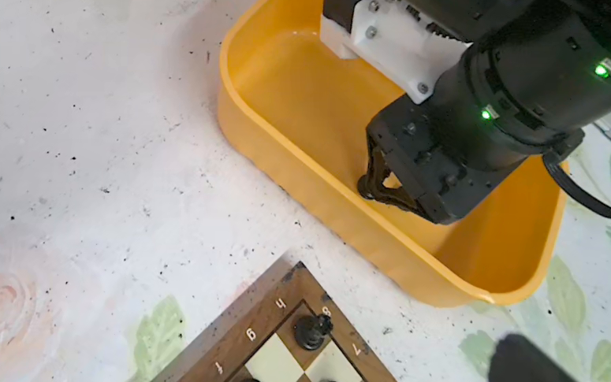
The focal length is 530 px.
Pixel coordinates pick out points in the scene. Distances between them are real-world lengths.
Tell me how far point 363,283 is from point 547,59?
20.6 centimetres

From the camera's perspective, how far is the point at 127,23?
1.330 ft

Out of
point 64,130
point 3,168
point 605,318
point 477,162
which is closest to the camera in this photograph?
point 477,162

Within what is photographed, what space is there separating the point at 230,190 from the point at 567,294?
0.264 meters

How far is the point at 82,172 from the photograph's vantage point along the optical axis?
350mm

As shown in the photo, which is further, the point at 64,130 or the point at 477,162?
the point at 64,130

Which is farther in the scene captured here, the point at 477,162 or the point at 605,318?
the point at 605,318

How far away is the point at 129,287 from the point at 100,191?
6.3cm

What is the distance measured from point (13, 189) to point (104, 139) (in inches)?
2.60

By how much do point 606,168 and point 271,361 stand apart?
36.2 cm

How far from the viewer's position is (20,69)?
35.9 centimetres

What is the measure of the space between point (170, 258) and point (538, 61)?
0.239 metres

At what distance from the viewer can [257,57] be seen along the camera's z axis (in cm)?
42.7

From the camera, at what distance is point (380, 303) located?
1.290 ft

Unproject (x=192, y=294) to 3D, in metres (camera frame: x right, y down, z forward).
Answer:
(-0.073, 0.059, 0.349)

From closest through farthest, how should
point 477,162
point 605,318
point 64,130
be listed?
point 477,162 → point 64,130 → point 605,318

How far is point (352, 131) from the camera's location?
0.436m

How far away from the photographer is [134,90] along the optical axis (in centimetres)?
38.5

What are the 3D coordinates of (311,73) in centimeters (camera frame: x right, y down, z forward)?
(0.3, -9.4, 44.5)

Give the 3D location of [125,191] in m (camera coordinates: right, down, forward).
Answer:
(-0.123, 0.000, 0.356)

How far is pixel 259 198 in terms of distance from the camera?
390mm

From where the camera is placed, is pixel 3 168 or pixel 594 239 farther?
pixel 594 239

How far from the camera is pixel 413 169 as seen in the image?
0.299 m
